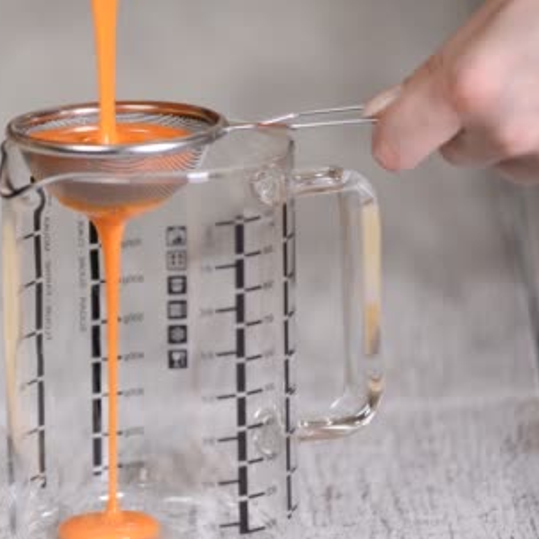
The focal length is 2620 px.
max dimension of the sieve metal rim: 0.075 m
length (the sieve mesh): 0.066 m
